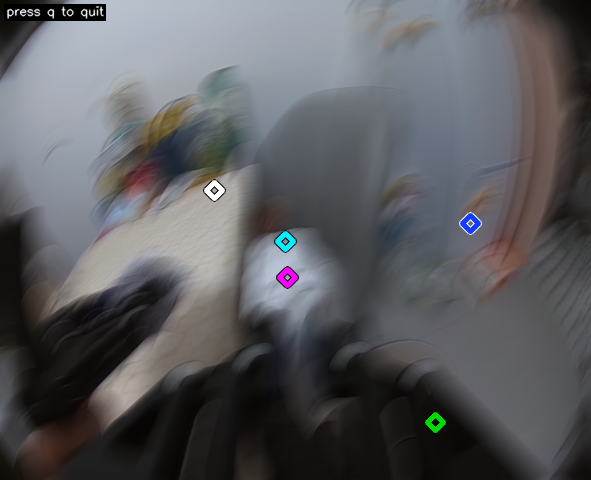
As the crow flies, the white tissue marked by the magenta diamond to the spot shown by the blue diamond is 989 millimetres.
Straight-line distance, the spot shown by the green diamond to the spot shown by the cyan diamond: 121 millimetres.
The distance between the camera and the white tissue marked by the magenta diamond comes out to 116 millimetres.
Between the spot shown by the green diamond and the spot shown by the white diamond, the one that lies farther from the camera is the spot shown by the white diamond.
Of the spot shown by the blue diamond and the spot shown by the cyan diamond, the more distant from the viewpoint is the spot shown by the blue diamond.
